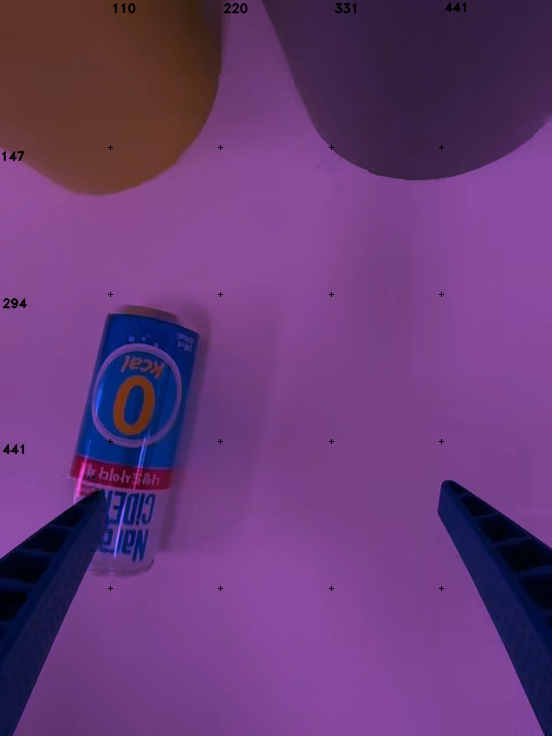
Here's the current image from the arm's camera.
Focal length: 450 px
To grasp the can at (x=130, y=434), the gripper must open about 51 mm.
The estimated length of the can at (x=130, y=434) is 131 mm.
